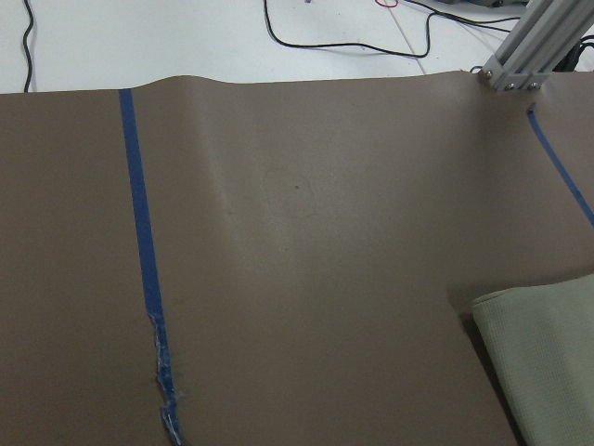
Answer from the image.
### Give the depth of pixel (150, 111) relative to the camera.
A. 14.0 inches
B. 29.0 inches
A.

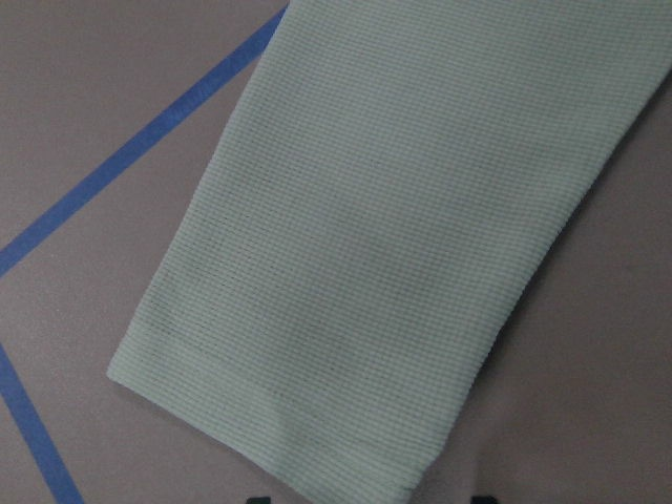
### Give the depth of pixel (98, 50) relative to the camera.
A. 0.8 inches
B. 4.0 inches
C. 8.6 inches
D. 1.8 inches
C.

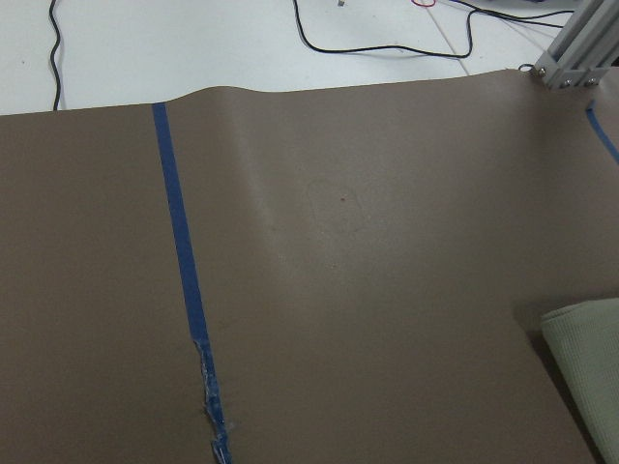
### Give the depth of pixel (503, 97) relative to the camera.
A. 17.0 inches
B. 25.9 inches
A.

